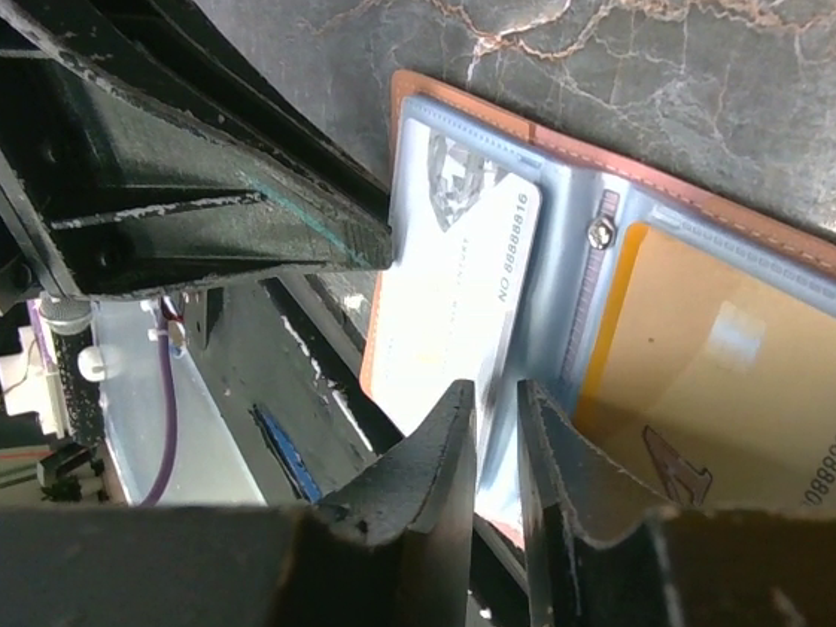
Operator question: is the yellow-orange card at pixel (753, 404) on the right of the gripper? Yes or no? yes
